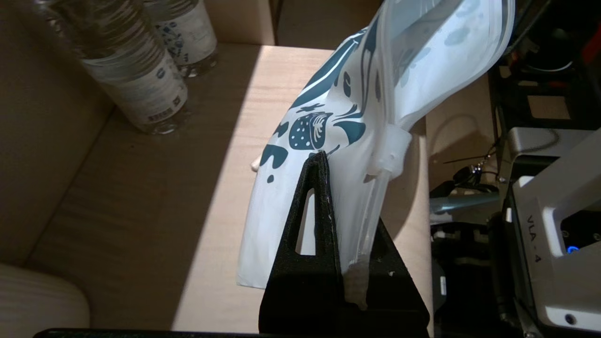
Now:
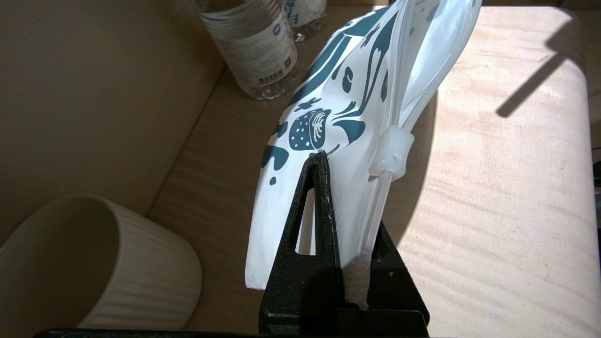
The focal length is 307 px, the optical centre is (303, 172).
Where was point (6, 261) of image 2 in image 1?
out of view
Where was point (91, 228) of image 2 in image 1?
out of view
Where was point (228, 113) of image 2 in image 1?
[121, 148]
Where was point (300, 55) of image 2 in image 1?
[192, 91]
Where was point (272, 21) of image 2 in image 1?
[154, 66]
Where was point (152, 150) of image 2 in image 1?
[30, 192]
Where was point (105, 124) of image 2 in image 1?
out of view
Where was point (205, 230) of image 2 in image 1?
[94, 270]
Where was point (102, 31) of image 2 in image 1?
out of view
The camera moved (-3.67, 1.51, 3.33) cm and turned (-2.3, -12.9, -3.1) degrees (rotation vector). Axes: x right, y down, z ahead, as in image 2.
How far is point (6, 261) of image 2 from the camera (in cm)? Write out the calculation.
In image 1: out of view, so can't triangulate
Depth by eye ~ 17.9 cm
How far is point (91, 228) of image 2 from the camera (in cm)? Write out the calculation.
In image 1: out of view, so can't triangulate
Depth by eye ~ 20.4 cm
